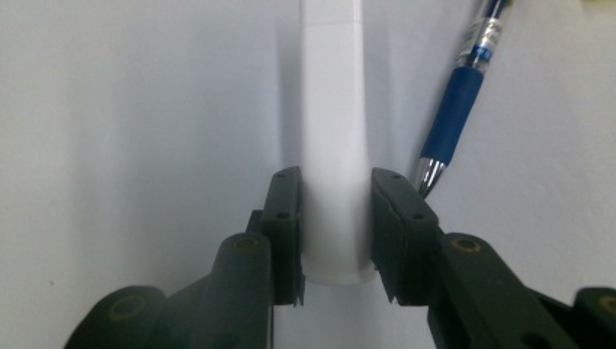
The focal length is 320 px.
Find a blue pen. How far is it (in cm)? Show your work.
Location: (456, 109)
Opposite edges: (445, 90), (474, 101)
Span in pixels = √((474 − 445)² + (101 − 90)²) = 31 px
True span ≈ 1.1 cm
Distance = focal length × true span / span in pixels = 320 × 1.1 / 31 = 11.4 cm
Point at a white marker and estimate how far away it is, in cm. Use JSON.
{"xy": [331, 109], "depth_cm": 9.0}
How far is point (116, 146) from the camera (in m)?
0.120
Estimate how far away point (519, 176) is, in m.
0.130
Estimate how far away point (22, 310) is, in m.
0.115
